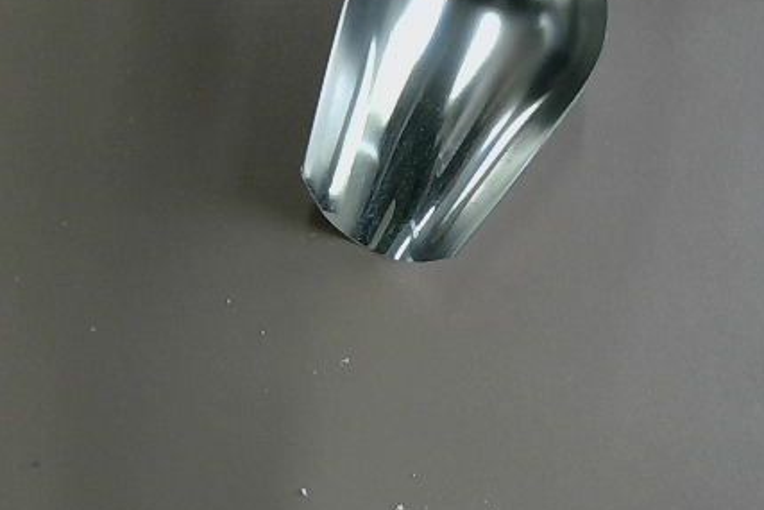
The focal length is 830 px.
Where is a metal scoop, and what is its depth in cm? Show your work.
Location: (475, 15)
Opposite edges: (342, 10), (578, 89)
Span in the image = √((578 − 342)² + (89 − 10)²) = 249 px
Real span ≈ 9.7 cm
Depth = focal length × real span / span in the image = 830 × 9.7 / 249 = 32.3 cm
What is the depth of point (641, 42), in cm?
35.7
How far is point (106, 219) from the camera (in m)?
0.336
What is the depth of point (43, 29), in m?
0.336
